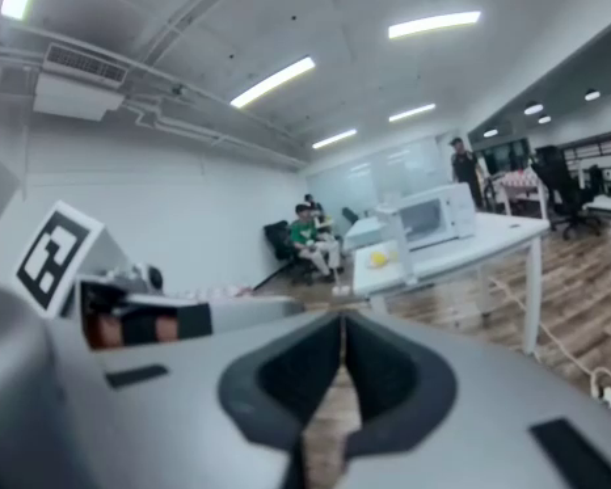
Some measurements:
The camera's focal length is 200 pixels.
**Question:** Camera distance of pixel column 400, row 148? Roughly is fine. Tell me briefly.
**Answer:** Somewhere near 496 cm.

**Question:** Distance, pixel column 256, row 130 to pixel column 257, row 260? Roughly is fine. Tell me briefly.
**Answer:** 306 cm or so.

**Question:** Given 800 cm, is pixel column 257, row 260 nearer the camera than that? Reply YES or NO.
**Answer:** YES

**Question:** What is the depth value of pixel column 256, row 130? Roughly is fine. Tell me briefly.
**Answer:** 432 cm.

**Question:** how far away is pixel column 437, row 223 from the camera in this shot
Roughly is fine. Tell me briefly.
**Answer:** Depth: 94 cm.

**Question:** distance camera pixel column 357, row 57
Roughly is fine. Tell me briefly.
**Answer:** Roughly 265 cm from the viewpoint.

